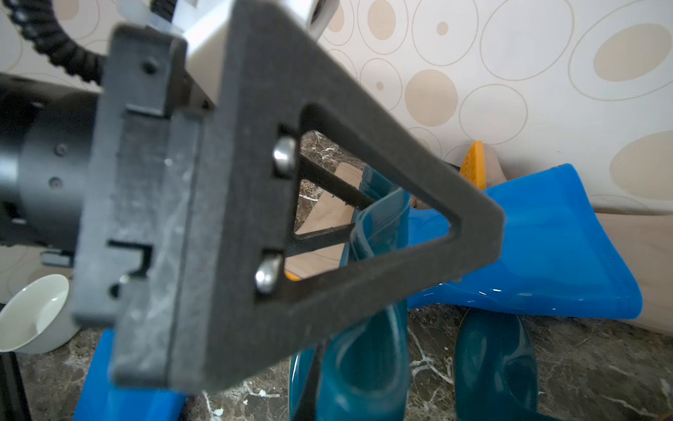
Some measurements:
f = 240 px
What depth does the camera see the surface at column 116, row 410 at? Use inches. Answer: The surface at column 116, row 410 sits about 11 inches away.
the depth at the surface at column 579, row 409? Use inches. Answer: It's about 11 inches away.
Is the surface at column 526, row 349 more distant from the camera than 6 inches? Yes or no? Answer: yes
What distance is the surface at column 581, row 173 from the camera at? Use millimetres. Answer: Somewhere near 385 millimetres.
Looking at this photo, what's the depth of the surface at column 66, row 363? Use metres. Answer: That's 0.37 metres.
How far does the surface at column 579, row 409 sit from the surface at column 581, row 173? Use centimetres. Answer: Around 31 centimetres.
